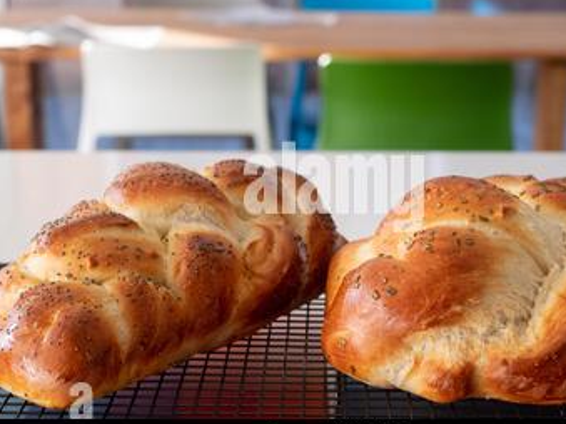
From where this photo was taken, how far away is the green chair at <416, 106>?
394.7 cm.

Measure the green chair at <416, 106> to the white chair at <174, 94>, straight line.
62.4 cm.

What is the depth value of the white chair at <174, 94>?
365.9 cm.

